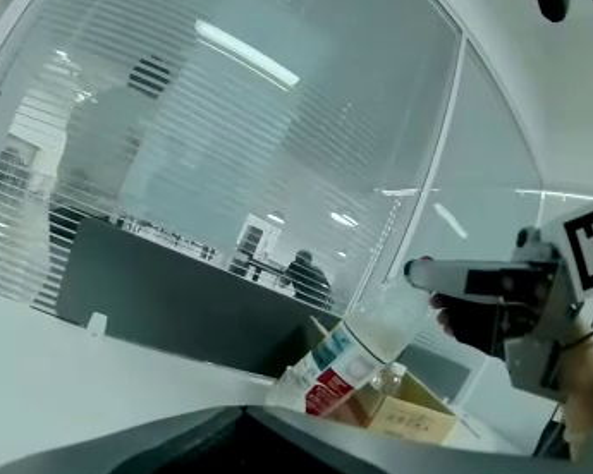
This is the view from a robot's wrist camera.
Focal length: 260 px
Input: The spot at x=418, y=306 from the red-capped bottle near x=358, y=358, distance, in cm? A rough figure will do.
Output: Roughly 7 centimeters.
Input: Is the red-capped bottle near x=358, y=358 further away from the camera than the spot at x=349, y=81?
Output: Nope.
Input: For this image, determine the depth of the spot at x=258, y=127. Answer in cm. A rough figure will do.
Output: Roughly 66 centimeters.
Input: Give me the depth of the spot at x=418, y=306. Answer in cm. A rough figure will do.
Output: Roughly 23 centimeters.
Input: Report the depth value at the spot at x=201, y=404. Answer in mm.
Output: Roughly 427 millimeters.
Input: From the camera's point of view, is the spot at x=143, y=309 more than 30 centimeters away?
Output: Yep.
